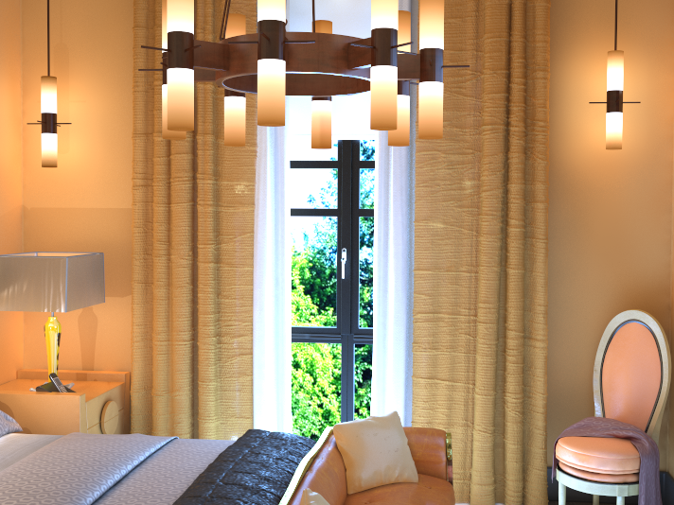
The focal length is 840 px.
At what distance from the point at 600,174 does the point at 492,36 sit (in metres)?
1.01

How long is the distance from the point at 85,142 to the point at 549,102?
2.80 meters

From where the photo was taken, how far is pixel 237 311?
4.97m

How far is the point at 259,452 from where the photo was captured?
375cm

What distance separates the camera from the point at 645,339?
4.54 meters

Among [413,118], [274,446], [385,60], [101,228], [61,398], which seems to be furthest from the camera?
[101,228]

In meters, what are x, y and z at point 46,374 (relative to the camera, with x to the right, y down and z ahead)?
(-1.77, 0.75, 5.21)

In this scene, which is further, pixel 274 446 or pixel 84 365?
pixel 84 365

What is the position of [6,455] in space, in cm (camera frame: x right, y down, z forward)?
(-154, 95, 399)

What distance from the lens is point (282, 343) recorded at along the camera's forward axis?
4.99m

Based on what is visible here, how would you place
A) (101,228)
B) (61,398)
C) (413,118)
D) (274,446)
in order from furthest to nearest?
(101,228) > (413,118) > (61,398) > (274,446)

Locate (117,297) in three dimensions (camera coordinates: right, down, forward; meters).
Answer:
(-1.35, 0.28, 5.22)

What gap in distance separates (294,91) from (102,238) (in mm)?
2317

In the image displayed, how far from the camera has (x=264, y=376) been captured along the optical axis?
16.2 feet

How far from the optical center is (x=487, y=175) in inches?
182

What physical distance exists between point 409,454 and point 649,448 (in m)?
1.26

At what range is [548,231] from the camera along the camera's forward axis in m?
4.82

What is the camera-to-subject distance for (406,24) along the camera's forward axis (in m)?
3.32

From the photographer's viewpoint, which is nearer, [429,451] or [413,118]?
[429,451]

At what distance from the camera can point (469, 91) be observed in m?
4.70

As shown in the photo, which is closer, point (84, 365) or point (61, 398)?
point (61, 398)

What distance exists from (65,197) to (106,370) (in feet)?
3.60

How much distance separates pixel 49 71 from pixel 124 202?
88 cm
